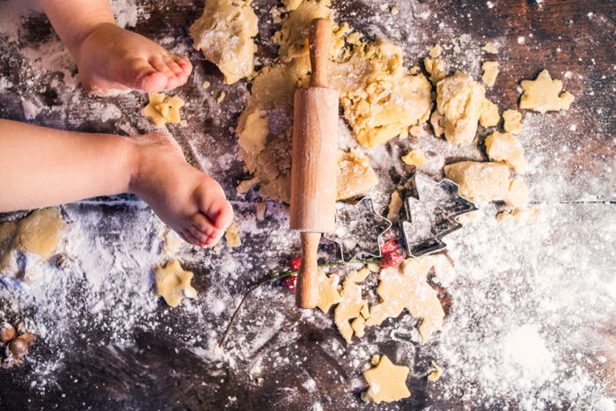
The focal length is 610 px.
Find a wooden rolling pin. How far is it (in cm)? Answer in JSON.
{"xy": [313, 161], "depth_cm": 56.4}
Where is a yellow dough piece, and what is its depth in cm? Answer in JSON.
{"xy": [408, 296], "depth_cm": 62.5}
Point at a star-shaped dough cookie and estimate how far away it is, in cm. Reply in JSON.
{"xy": [545, 94], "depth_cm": 61.4}
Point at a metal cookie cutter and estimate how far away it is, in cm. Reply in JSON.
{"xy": [431, 214], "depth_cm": 61.7}
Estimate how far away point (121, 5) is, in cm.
62.9
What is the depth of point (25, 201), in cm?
56.6
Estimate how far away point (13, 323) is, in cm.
64.5
